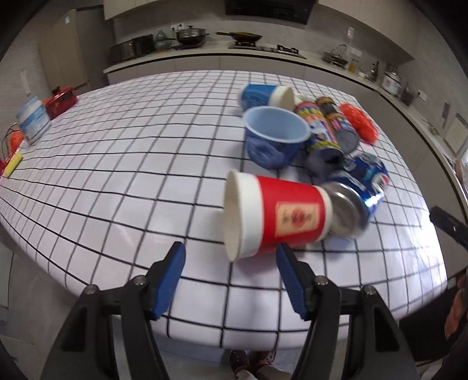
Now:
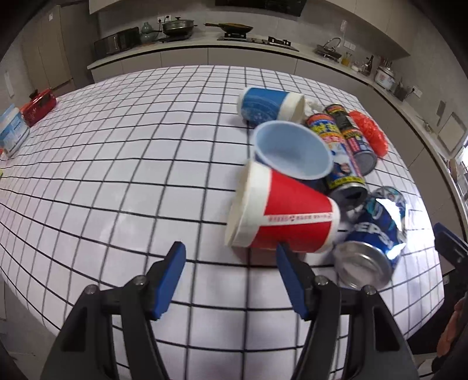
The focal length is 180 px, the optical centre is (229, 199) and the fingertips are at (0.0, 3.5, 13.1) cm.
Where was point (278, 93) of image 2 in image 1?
[271, 87]
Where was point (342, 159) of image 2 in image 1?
[319, 131]
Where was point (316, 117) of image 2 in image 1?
[303, 104]
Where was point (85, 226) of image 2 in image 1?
[92, 208]
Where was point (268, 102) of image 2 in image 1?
[262, 94]
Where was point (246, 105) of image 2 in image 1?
[244, 97]
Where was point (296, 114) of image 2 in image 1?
[285, 103]
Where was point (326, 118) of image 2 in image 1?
[311, 105]
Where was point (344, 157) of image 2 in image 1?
[321, 129]
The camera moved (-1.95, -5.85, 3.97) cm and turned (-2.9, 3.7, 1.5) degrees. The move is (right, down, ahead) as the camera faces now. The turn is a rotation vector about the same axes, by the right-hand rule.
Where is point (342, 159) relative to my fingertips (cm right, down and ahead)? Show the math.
In image 1: (319, 131)
Lens distortion: too large to triangulate
Depth: about 16.2 cm
Right of the camera: about 12.2 cm
Down from the camera: about -4.2 cm
Offset = (right, down, depth) - fingertips = (12.2, -4.2, 16.2) - (0.0, 3.5, 13.1) = (12.2, -7.7, 3.1) cm
Would the fingertips close on that exact spot? no
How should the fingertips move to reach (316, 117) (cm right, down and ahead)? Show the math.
In image 1: (303, 104)
Lens distortion: large, but it has little effect on this depth
Without the rotation = (303, 104) rotated by (2.9, -3.7, -1.5) degrees = (289, 93)
Shift in x = 289 - 316 = -27 px
Pixels from centre = 289 - 229 = 60 px
Depth = (focal length * move right - pixels from centre * move ahead) / shift = (180 * (-1.95) - 60 * 3.97) / (-27) = (-351 - 238.2) / (-27) = -589.2 / (-27) = 21.8 cm
Right of the camera: about 12.7 cm
Down from the camera: about -11.9 cm
Offset = (right, down, depth) - fingertips = (12.7, -11.9, 21.8) - (0.0, 3.5, 13.1) = (12.7, -15.4, 8.7) cm
Would the fingertips close on that exact spot? no
